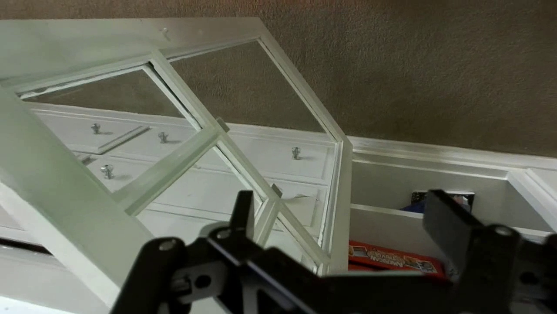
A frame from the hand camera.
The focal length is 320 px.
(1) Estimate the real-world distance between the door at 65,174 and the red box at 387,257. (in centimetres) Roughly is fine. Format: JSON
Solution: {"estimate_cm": 75}
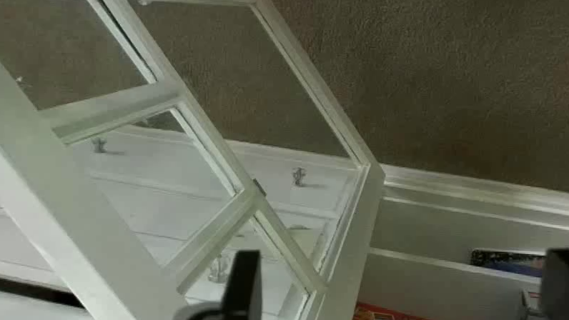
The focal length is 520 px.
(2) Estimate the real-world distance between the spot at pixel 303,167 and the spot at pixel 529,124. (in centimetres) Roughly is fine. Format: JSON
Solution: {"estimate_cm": 52}
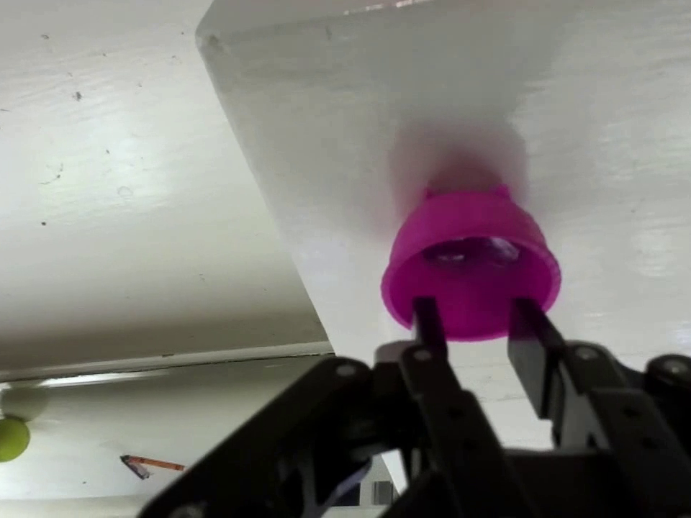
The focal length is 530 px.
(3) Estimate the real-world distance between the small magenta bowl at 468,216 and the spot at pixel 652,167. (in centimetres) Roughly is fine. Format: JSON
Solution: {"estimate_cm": 7}
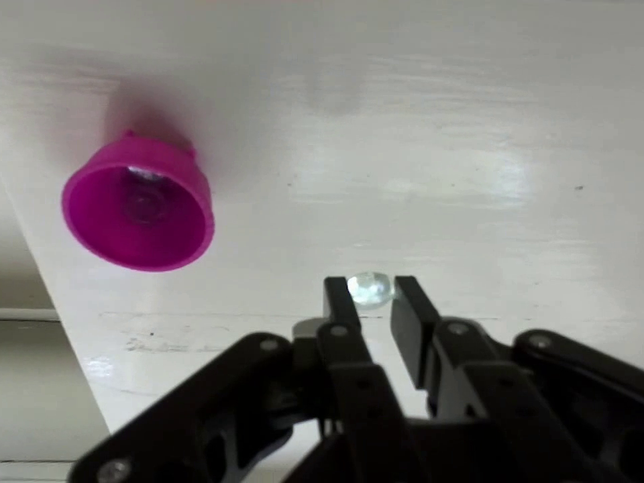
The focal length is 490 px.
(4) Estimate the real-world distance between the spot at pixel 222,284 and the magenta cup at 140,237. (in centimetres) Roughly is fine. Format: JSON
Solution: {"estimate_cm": 7}
